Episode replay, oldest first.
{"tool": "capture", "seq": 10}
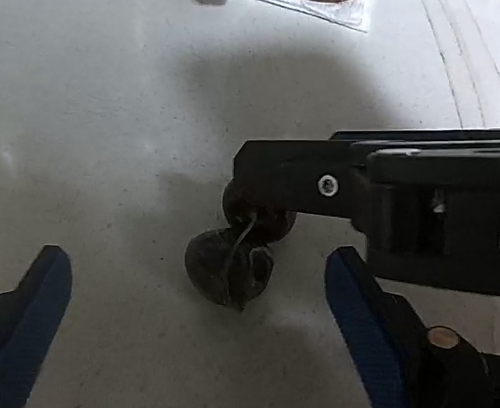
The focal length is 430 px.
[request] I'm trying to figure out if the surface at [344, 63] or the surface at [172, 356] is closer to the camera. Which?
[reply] The surface at [172, 356], I think.
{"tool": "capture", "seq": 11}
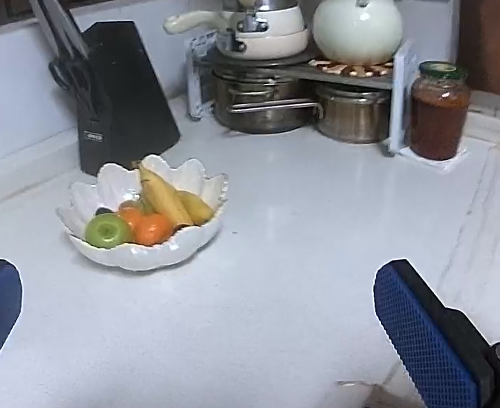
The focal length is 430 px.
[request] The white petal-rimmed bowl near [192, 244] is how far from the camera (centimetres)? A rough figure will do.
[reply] Estimated at 44 cm.
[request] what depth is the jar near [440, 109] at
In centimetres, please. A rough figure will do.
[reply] The depth is 60 cm.
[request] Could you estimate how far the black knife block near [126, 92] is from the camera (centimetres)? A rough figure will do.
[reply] Estimated at 60 cm.
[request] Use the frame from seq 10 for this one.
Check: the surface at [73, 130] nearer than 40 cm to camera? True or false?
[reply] true
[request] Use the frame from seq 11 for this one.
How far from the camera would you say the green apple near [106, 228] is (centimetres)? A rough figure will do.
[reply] The depth is 43 cm.
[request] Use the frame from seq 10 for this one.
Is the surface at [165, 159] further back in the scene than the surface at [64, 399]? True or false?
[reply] true
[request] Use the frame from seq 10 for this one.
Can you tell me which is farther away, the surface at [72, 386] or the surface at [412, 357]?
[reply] I'd go with the surface at [72, 386].
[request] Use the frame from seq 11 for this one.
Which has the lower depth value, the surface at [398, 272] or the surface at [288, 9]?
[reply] Looks like the surface at [398, 272].
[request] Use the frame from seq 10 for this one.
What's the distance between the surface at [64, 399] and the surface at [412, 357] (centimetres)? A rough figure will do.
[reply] Estimated: 11 cm.
